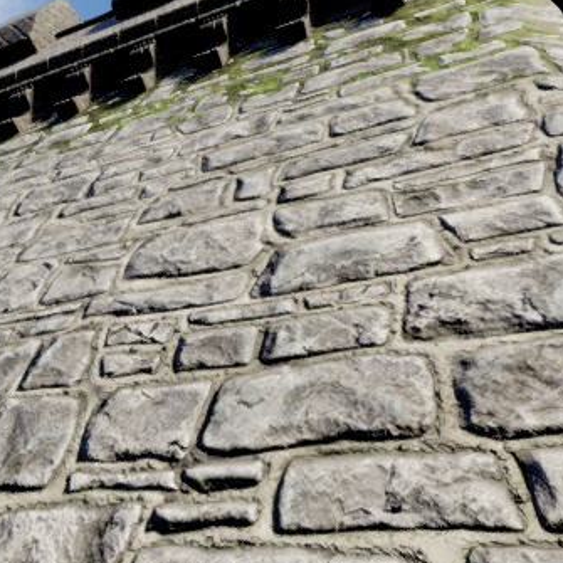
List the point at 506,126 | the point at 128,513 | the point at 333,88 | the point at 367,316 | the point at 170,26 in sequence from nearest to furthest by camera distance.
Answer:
1. the point at 128,513
2. the point at 367,316
3. the point at 506,126
4. the point at 333,88
5. the point at 170,26

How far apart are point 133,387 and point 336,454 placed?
103 centimetres

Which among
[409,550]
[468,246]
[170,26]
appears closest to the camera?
[409,550]

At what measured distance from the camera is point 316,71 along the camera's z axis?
5139 mm

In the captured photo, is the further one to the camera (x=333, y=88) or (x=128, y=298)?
(x=333, y=88)

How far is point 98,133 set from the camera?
5887 millimetres

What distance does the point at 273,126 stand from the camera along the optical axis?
14.4 ft

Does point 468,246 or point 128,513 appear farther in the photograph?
point 468,246

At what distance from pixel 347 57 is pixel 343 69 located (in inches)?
11.8

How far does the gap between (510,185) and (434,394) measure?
52.8 inches

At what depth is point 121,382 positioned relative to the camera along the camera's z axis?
2396 mm

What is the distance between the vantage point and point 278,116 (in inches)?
178

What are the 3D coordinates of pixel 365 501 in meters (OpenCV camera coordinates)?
(0.25, 0.68, 1.63)

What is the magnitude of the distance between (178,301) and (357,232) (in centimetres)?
98

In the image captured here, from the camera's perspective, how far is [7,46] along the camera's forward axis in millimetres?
9374

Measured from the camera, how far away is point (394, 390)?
6.38ft

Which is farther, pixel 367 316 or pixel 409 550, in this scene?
pixel 367 316

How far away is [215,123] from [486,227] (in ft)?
9.85

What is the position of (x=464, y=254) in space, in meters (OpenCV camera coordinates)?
(0.78, -0.10, 2.45)

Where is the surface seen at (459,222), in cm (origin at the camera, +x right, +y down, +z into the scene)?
(81, -26, 265)

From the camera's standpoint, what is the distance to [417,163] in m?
3.22

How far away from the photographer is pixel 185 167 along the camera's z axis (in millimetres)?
4286

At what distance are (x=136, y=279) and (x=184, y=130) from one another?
2359 mm
